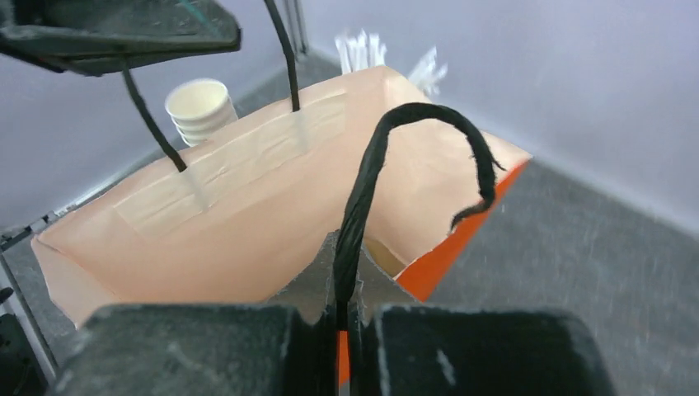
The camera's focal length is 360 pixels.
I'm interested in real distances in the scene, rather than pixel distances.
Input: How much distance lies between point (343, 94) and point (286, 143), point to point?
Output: approximately 48 millimetres
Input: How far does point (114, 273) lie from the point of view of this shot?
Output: approximately 191 millimetres
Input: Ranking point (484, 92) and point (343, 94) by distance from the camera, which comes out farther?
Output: point (484, 92)
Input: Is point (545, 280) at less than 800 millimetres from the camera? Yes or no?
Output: yes
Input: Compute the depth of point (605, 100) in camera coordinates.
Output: approximately 495 millimetres
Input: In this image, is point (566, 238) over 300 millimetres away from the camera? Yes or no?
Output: yes
